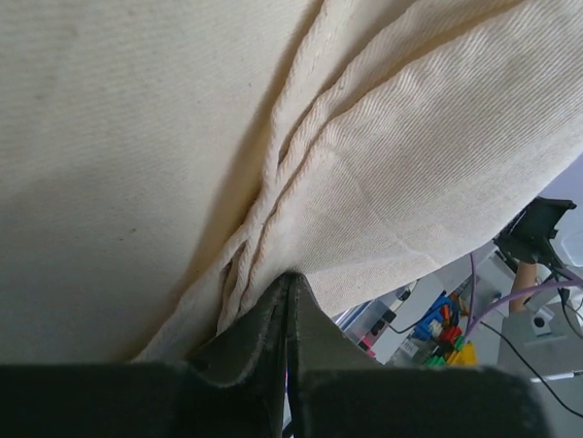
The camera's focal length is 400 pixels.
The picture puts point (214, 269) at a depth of 11.5 cm.
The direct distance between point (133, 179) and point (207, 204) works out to 2.5 cm.
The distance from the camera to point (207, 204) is 9.9 cm.
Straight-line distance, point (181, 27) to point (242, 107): 2.5 cm.
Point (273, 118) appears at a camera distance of 9.2 cm.
